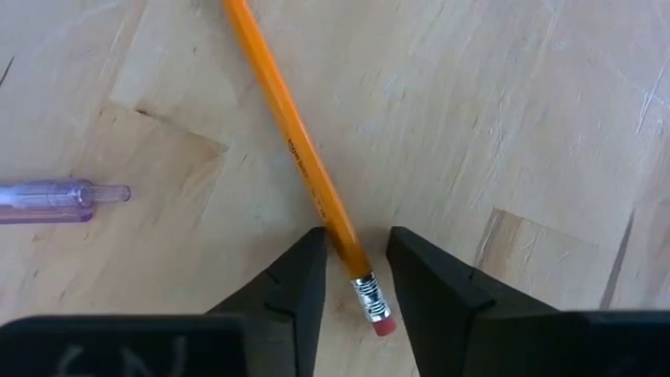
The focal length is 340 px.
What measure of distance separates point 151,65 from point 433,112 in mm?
93

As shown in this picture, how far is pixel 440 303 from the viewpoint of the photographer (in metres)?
0.072

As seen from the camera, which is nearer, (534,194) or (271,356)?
(271,356)

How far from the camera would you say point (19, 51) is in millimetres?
110

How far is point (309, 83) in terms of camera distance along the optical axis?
11.1 centimetres

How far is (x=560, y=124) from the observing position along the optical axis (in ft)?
0.367

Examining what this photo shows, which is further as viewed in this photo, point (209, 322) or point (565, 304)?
point (565, 304)

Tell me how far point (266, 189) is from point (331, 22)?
5.8cm

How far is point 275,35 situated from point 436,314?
95mm

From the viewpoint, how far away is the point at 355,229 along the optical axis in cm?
11.0

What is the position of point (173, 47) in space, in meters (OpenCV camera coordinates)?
(-0.052, -0.046, 0.111)

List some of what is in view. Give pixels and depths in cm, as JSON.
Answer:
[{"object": "orange pencil", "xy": [304, 167], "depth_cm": 10.5}]

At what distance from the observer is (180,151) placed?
4.32 inches

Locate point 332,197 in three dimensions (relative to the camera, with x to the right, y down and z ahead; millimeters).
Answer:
(0, 3, 104)

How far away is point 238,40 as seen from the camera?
0.111 meters

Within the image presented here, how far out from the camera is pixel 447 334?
0.070 m

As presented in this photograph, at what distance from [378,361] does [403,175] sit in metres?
0.060
